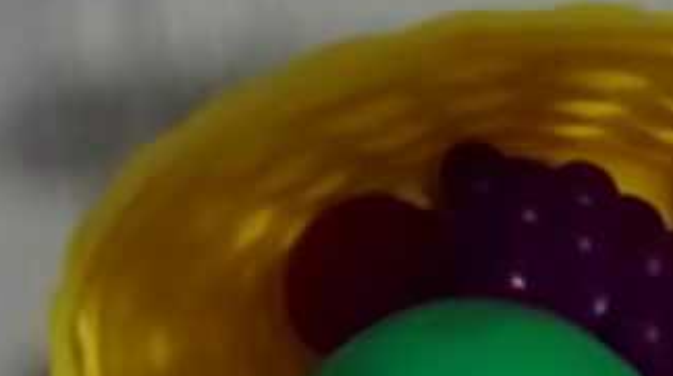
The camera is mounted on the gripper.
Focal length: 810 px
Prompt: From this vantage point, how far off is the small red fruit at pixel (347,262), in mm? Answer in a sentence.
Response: Along the camera's viewing axis, the small red fruit at pixel (347,262) is 223mm out.

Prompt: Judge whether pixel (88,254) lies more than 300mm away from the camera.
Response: no

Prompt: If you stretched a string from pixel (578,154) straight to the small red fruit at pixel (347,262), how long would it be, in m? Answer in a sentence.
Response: Measured in 3D, the distance from pixel (578,154) to the small red fruit at pixel (347,262) is 0.070m.

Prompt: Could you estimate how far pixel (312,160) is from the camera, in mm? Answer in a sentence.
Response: The camera is separated from pixel (312,160) by 207mm.

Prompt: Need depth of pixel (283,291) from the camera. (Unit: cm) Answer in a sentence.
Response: The camera sees pixel (283,291) at a depth of 23.0cm.

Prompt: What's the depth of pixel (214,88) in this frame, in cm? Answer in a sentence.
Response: The camera sees pixel (214,88) at a depth of 27.7cm.

